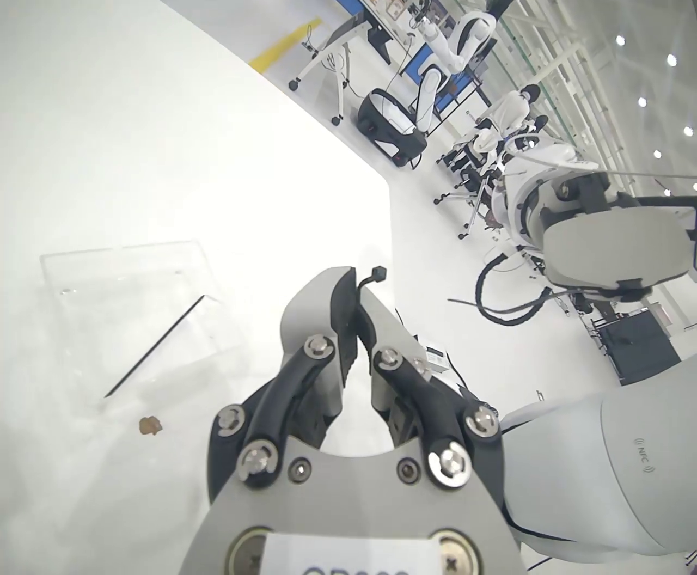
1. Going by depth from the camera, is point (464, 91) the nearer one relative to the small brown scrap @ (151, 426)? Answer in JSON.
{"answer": false}
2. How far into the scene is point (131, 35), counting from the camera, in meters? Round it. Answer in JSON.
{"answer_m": 0.31}
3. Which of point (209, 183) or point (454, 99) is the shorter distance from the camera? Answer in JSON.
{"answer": "point (209, 183)"}
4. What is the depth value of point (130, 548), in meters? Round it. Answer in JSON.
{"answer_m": 0.13}
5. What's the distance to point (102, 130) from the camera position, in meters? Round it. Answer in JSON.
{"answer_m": 0.23}
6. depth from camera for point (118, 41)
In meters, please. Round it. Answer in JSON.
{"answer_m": 0.29}
